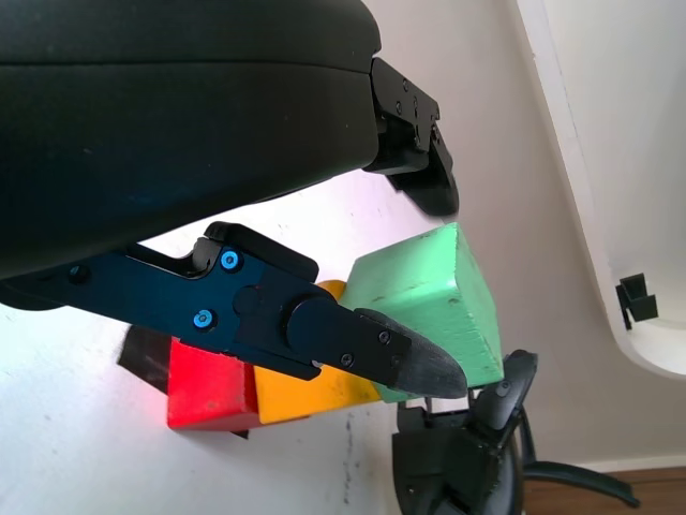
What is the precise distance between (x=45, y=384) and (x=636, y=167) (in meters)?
0.771

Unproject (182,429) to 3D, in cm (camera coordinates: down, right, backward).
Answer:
(7.7, -7.0, -18.5)

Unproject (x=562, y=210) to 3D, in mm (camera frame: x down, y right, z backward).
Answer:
(-71, 358, -678)

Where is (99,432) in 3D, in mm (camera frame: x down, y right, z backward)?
(67, -91, -157)

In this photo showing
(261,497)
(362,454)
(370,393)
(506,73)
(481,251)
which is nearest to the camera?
(370,393)

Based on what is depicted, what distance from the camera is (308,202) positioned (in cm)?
33.0

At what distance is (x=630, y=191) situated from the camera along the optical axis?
26.51 inches

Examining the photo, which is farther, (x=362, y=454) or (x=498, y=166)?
(x=498, y=166)

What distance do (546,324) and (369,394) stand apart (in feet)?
2.723

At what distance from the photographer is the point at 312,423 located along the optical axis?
10.40 inches

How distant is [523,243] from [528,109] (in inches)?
9.76

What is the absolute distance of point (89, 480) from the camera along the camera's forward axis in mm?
148

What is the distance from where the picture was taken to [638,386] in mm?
957

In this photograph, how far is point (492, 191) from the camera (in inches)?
26.46

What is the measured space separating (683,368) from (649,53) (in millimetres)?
575

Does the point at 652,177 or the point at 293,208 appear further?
the point at 652,177

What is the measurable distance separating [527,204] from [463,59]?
0.864 ft

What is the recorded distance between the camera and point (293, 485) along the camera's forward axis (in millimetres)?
234

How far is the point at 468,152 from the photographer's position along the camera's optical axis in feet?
2.064

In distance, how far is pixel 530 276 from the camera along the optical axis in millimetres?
785

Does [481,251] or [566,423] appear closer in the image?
[481,251]

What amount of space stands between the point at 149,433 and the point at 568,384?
3.440ft

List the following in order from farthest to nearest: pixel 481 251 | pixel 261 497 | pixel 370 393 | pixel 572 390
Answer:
pixel 572 390 → pixel 481 251 → pixel 261 497 → pixel 370 393
